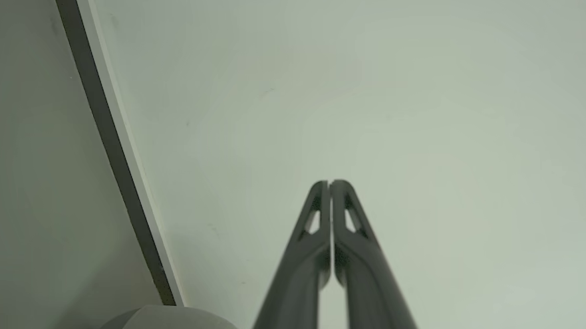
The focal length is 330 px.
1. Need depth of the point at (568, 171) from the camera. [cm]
about 64.9 centimeters
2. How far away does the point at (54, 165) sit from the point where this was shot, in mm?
about 615 millimeters
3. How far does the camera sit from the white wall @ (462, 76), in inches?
about 23.1 inches
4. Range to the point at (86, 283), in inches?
about 27.3 inches
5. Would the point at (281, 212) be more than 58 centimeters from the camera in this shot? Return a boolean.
true
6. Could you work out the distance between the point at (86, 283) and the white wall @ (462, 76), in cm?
about 86.5 centimeters
